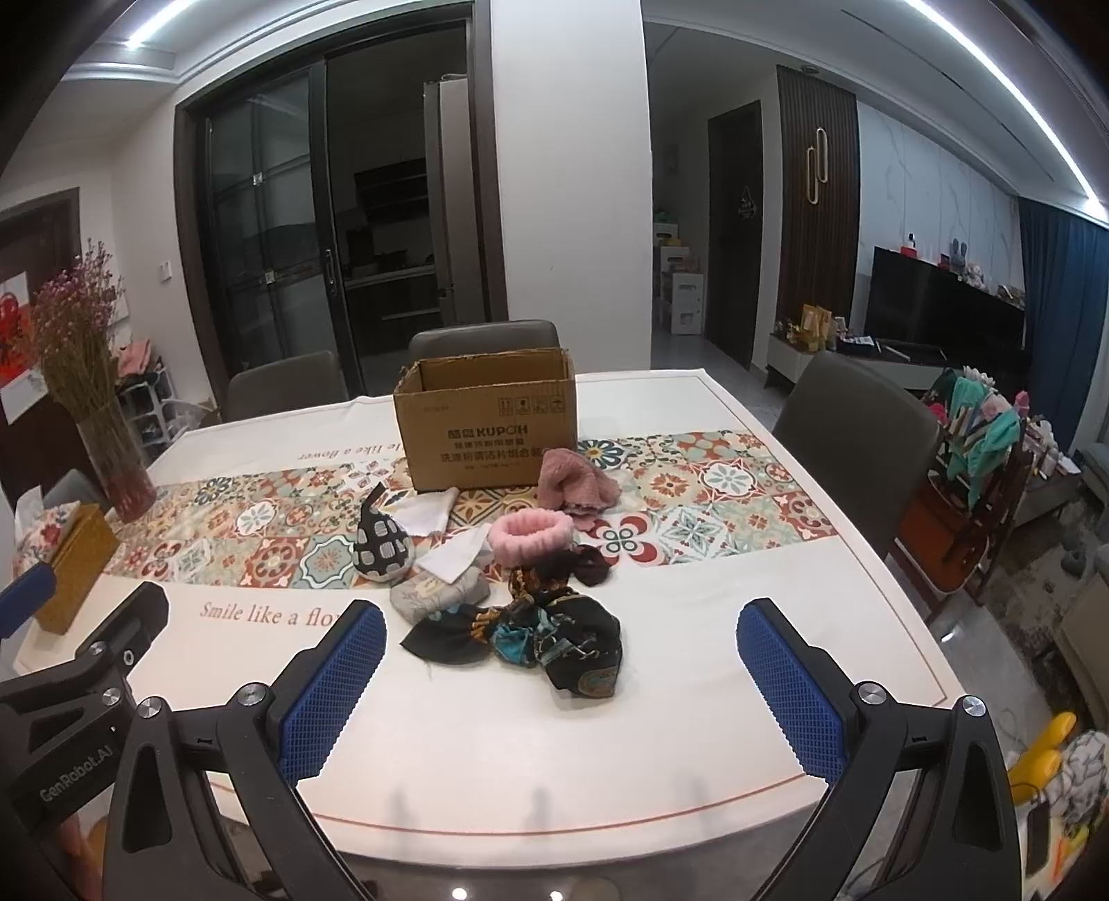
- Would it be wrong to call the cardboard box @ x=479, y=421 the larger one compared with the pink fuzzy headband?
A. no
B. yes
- A. no
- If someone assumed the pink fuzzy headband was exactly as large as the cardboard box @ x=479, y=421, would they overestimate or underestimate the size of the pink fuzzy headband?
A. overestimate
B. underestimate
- A. overestimate
